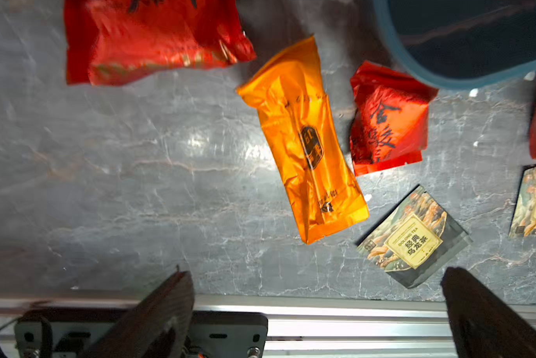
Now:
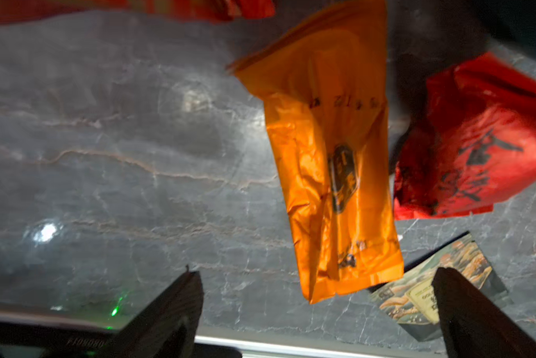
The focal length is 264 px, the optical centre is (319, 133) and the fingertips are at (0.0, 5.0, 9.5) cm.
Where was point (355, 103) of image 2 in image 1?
[308, 98]
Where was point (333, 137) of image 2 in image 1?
[300, 122]
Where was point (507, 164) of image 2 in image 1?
[397, 119]
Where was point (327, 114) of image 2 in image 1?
[294, 109]
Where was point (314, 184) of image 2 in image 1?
[298, 160]
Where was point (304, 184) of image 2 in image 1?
[291, 161]
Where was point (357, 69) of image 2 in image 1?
[305, 79]
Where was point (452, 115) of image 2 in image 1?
[362, 97]
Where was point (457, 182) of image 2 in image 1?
[376, 136]
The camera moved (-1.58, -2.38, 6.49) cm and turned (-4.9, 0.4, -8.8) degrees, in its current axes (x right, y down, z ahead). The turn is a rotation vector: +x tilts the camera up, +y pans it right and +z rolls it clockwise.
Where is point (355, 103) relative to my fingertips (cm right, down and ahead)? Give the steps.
In image 1: (308, 98)
Lens distortion: small
With the camera's turn undone = (308, 98) rotated by (4.9, -0.4, 8.8) degrees = (313, 73)
Shift in x = 313 - 355 = -42 px
Pixels from centre = 313 - 319 = -6 px
Depth = (focal length * move right - pixels from centre * move ahead) / shift = (264 * (-1.58) - (-6) * 6.49) / (-42) = (-417.12 - (-38.94)) / (-42) = -378.18 / (-42) = 9.0 cm
Right of the camera = (x - centre x) * depth / focal length = (355 - 319) * 9.0 / 264 = 1.2 cm
Down from the camera = (y - centre y) * depth / focal length = (103 - 133) * 9.0 / 264 = -1.0 cm
From the fingertips = (right, down, depth) - fingertips = (1.2, -1.0, 9.0) - (0.0, 5.0, 9.5) = (1.2, -6.0, -0.5) cm
Would the fingertips close on that exact spot? no
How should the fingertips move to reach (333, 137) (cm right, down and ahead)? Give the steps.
In image 1: (300, 122)
Lens distortion: small
With the camera's turn undone = (300, 122) rotated by (4.9, -0.4, 8.8) degrees = (302, 96)
Shift in y = 96 - 137 = -41 px
Pixels from centre = 96 - 133 = -37 px
Depth = (focal length * move down - pixels from centre * move ahead) / shift = (264 * (-2.38) - (-37) * 6.49) / (-41) = (-628.32 - (-240.13)) / (-41) = -388.19 / (-41) = 9.5 cm
Right of the camera = (x - centre x) * depth / focal length = (333 - 319) * 9.5 / 264 = 0.5 cm
Down from the camera = (y - centre y) * depth / focal length = (137 - 133) * 9.5 / 264 = 0.1 cm
From the fingertips = (right, down, depth) - fingertips = (0.5, 0.1, 9.5) - (0.0, 5.0, 9.5) = (0.5, -4.9, 0.0) cm
Would the fingertips close on that exact spot? no
